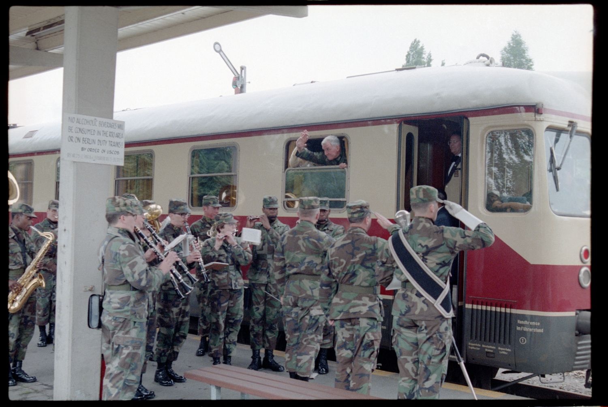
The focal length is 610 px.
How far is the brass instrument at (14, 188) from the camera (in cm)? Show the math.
Opposite edges: (10, 171), (10, 205)
Real span ~ 33.1 cm
Span in pixels = 205 - 171 = 34 px
Depth = focal length * real span / span in pixels = 610 * 33.1 / 34 = 593.9 cm
